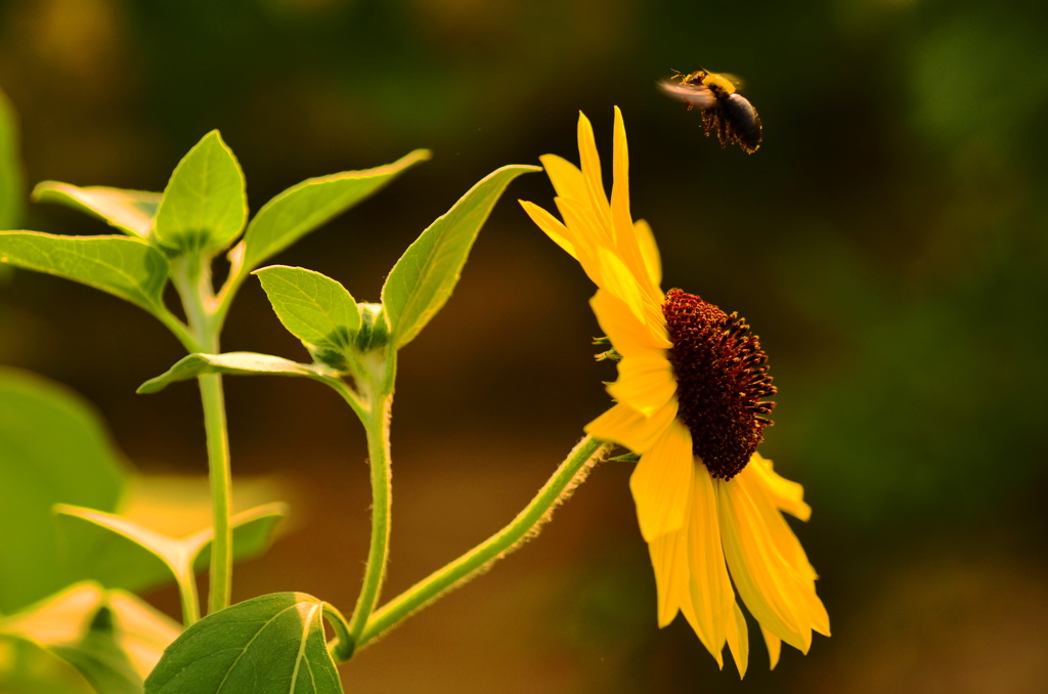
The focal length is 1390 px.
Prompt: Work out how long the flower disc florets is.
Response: Best guess, 1.3 in.

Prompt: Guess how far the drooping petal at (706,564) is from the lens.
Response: 9.8 in.

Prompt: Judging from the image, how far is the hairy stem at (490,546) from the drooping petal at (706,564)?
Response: Approximately 1.7 in.

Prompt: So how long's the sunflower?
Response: It comes to about 4.2 in.

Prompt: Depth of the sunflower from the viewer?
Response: The depth is 10.0 in.

